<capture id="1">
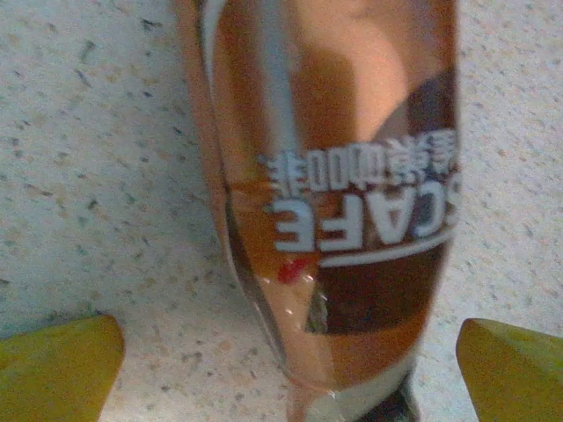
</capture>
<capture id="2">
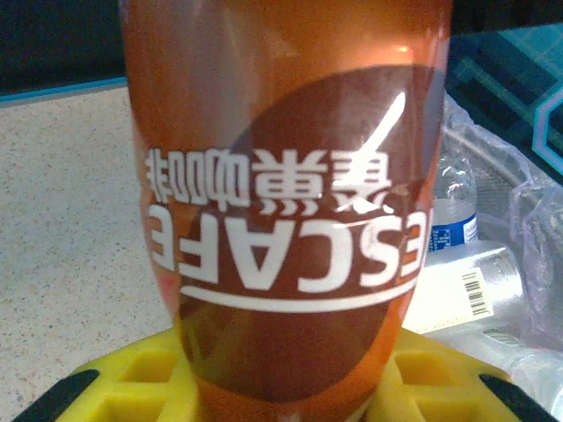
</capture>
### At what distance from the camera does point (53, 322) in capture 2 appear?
0.340 m.

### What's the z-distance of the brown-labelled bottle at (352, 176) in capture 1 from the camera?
0.056 m.

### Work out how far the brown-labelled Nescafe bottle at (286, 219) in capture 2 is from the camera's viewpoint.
0.048 m.

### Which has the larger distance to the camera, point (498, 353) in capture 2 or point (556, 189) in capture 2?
Point (556, 189) in capture 2.

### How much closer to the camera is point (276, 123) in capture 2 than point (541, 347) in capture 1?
0.026 m.

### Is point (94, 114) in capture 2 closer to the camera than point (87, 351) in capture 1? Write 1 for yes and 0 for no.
0

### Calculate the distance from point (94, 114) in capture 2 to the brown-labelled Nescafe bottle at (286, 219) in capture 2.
0.560 m.

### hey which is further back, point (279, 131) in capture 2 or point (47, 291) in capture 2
Point (47, 291) in capture 2.

